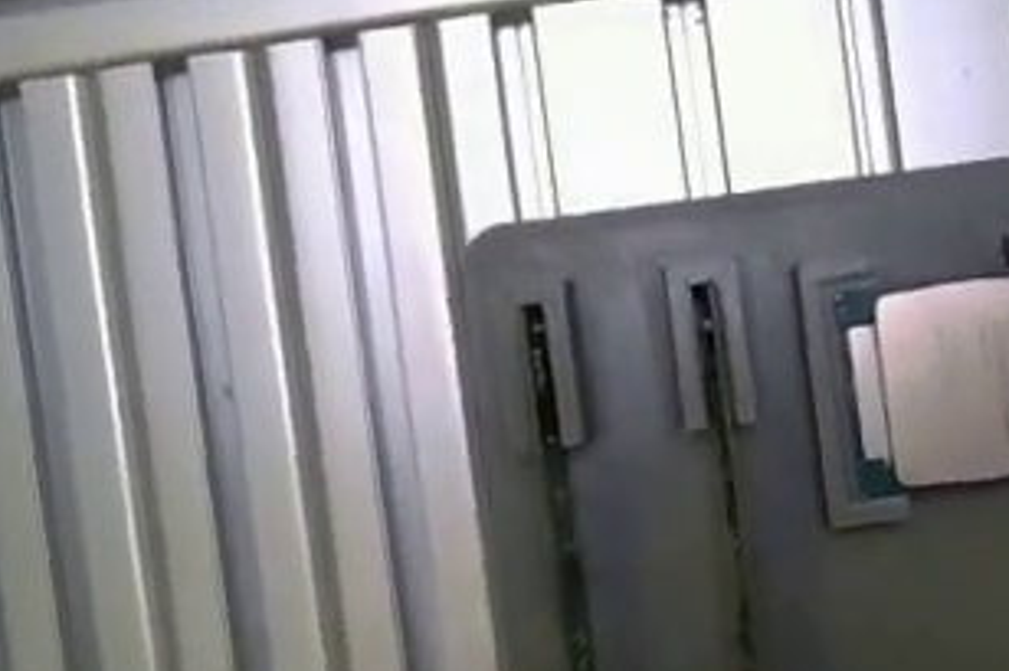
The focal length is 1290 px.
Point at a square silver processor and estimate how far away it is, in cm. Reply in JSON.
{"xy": [971, 368], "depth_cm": 27.4}
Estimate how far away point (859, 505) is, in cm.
27.7
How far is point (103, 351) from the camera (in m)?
0.302
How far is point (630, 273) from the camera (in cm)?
28.9
